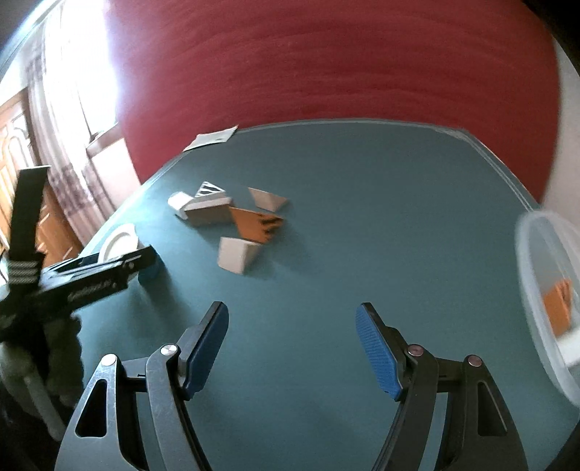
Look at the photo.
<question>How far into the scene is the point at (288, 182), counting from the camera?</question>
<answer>It's about 29.9 centimeters away.</answer>
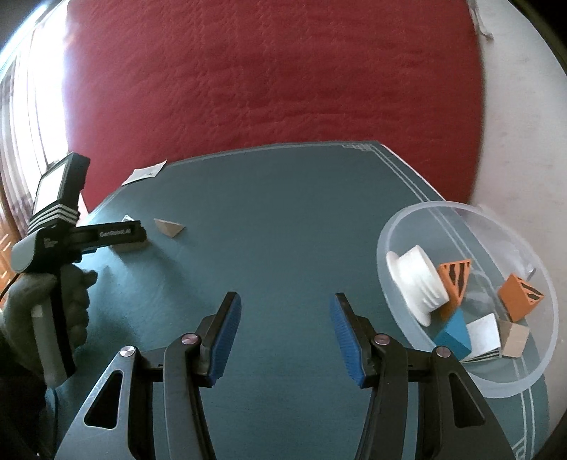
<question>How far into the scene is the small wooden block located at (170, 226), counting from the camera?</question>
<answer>It's about 25.9 centimeters away.</answer>
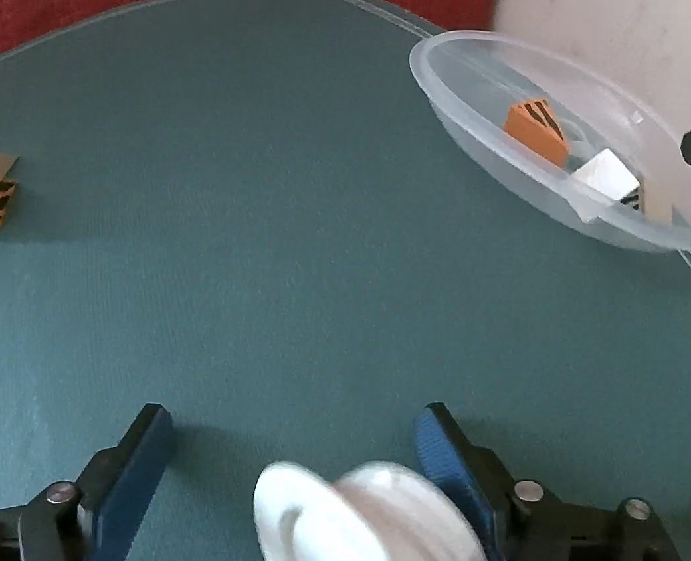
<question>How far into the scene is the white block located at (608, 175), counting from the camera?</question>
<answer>It's about 18.1 centimeters away.</answer>
